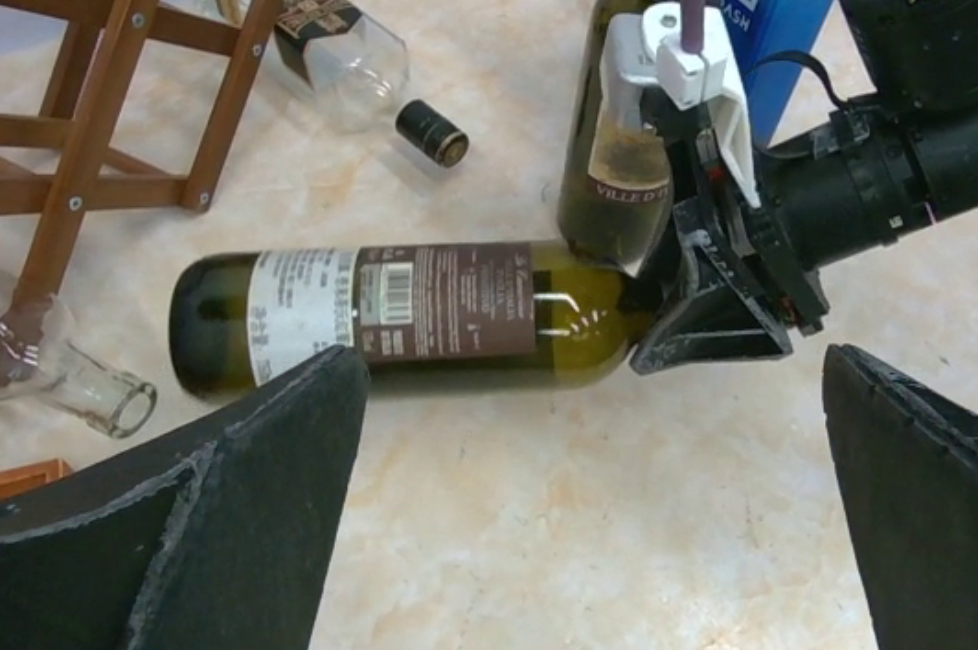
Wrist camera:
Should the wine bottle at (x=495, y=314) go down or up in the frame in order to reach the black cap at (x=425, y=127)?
Up.
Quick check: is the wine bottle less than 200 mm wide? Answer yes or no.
Yes.
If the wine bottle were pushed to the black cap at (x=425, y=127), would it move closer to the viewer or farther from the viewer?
Farther.
